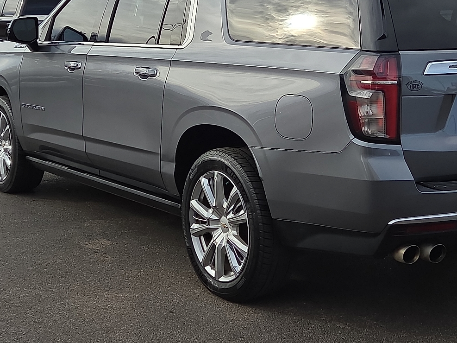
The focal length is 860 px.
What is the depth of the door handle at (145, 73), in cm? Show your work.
Opposite edges: (134, 73), (157, 73)
Real size ≈ 14.1 cm
Size in pixels = 157 - 134 = 23 px
Distance = focal length · real size / size in pixels = 860 · 14.1 / 23 = 527.2 cm
